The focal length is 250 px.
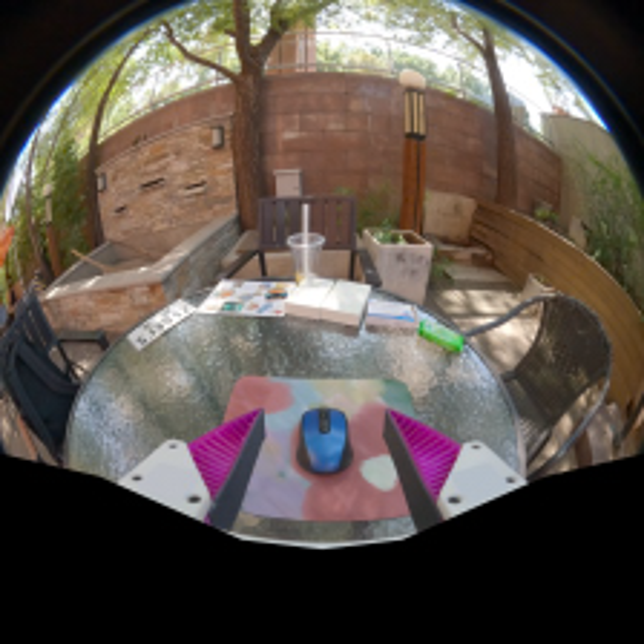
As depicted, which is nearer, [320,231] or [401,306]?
[401,306]

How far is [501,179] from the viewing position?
221.1cm

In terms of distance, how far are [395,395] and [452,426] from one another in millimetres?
98

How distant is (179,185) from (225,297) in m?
3.165

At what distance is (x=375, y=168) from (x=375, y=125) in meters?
0.641

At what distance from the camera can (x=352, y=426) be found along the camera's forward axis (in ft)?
0.991

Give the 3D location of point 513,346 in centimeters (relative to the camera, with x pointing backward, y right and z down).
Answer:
(-150.4, 146.0, 19.3)

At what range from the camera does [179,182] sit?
2.565 metres

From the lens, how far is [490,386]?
338 mm

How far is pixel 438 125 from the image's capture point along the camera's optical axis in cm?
234.1

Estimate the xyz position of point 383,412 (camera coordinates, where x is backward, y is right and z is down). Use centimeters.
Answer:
(-31.8, 8.3, 12.3)

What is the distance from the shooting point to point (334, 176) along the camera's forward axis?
288.4 cm

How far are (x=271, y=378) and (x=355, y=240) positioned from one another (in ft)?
3.111

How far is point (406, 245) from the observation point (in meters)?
1.627

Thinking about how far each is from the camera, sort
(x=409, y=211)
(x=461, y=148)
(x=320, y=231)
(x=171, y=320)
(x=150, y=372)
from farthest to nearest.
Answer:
(x=461, y=148) > (x=409, y=211) > (x=320, y=231) > (x=171, y=320) > (x=150, y=372)

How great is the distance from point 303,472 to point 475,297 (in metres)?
2.423

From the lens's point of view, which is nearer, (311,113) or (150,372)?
(150,372)

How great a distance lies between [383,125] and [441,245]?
1786 millimetres

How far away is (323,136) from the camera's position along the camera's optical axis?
100.59 inches

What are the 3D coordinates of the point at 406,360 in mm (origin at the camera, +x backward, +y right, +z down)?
(-399, 140, 66)

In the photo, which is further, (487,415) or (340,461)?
(487,415)

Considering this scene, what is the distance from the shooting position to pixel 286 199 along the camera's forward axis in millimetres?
1105

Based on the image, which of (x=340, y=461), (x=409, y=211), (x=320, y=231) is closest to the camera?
(x=340, y=461)
